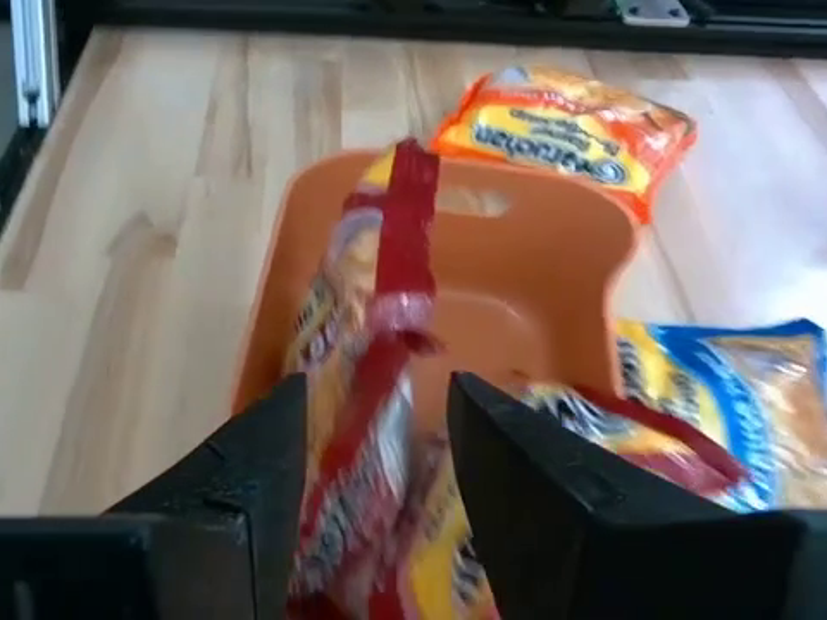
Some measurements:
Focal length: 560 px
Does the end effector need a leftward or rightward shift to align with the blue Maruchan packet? Right.
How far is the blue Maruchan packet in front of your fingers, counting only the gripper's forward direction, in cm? 11.1 centimetres.
